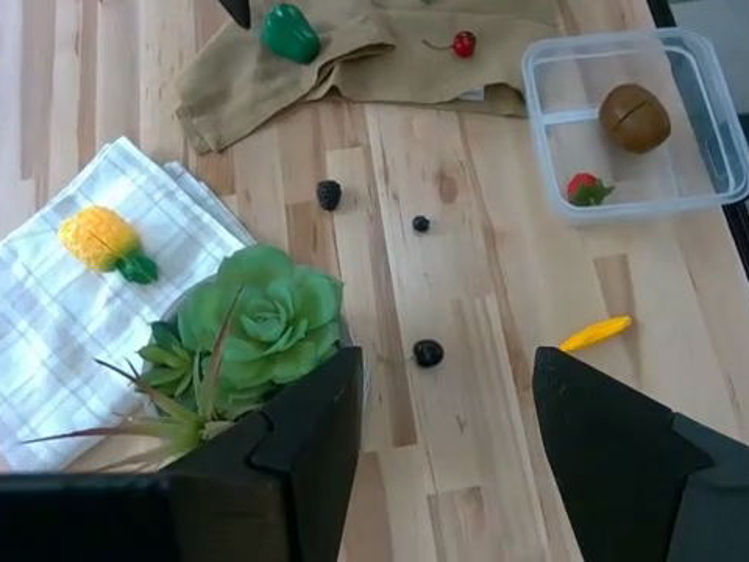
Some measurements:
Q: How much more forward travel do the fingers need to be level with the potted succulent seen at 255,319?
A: approximately 169 mm
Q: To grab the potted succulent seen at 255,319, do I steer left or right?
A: left
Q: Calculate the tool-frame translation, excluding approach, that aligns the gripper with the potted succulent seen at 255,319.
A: 101 mm to the left, 62 mm down
